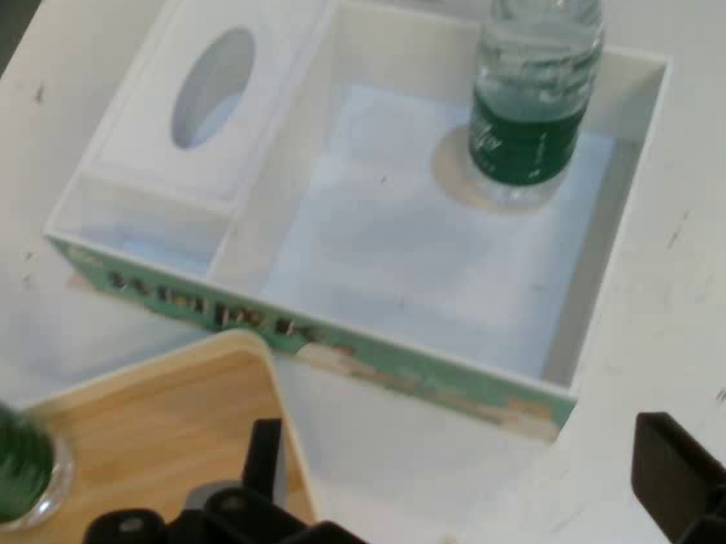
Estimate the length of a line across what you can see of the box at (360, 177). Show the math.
True span ≈ 31.0 cm
Opposite edges: (110, 106), (612, 250)
Apparent span = √((612 - 110)² + (250 - 106)²) = 522 px
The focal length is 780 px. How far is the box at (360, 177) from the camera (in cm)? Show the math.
Depth = focal length · true span / apparent span = 780 · 31.0 / 522 = 46.3 cm
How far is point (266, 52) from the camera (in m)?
0.475
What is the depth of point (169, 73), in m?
0.483
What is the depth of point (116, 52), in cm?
60.2
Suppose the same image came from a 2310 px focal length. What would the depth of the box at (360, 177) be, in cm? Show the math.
Depth = focal length · true span / apparent span = 2310 · 31.0 / 522 = 137.2 cm
